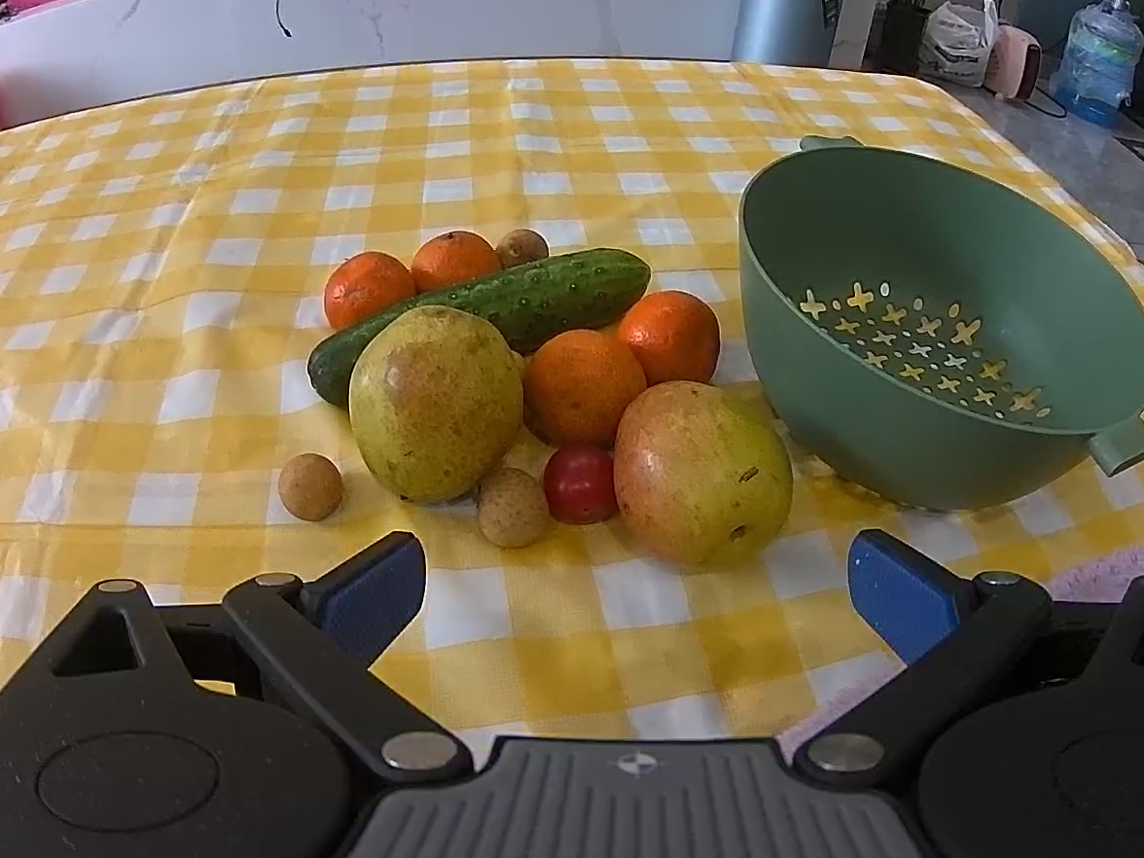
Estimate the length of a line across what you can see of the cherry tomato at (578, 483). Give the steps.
True span ≈ 2.8 cm
Edge pixels: (575, 447), (582, 524)
Span in the image = √((582 - 575)² + (524 - 447)²) = 77 px
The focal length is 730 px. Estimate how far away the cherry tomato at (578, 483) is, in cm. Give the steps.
Distance = focal length · true span / span in the image = 730 · 2.8 / 77 = 26.5 cm
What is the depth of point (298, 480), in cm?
24.4
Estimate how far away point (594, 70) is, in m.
0.599
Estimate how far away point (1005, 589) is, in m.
0.094
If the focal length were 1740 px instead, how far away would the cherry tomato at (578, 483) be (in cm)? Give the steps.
Distance = focal length · true span / span in the image = 1740 · 2.8 / 77 = 63.3 cm
